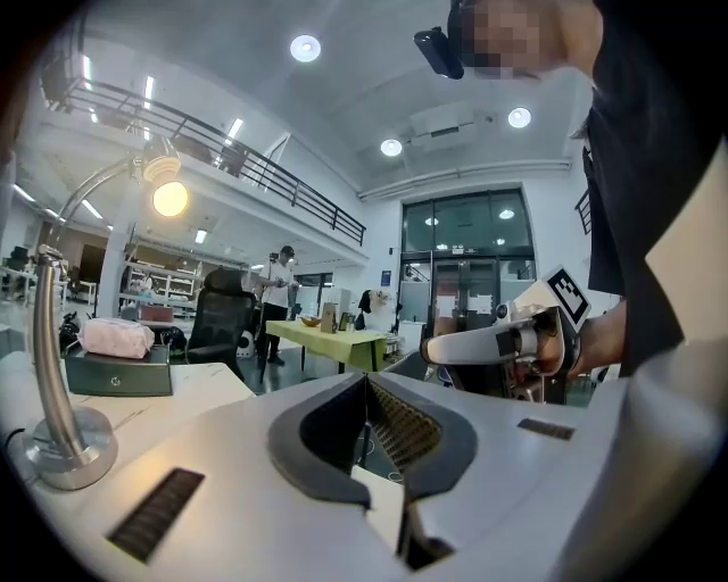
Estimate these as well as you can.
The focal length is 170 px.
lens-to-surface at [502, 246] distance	3.53 meters.
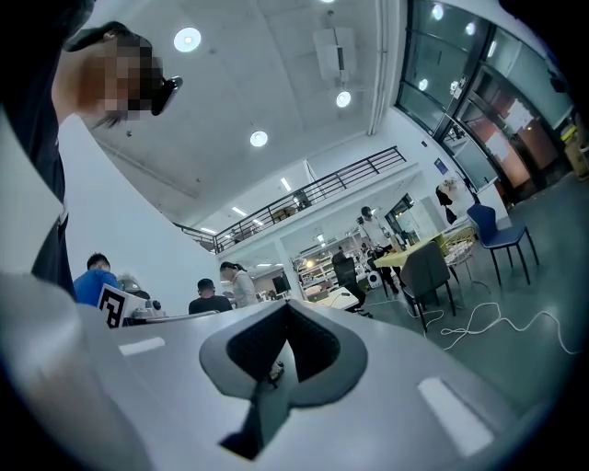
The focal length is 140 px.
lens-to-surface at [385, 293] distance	2.37 meters.
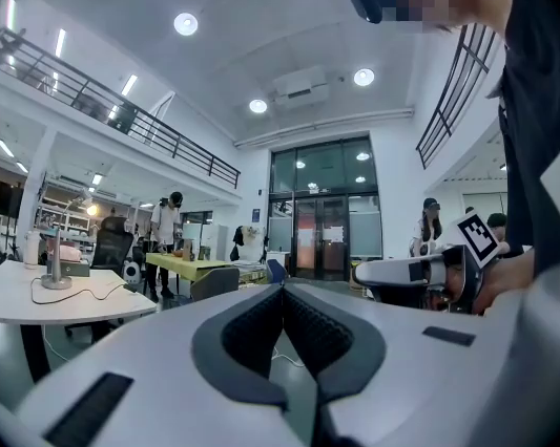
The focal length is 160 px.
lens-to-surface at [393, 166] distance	3.75 meters.
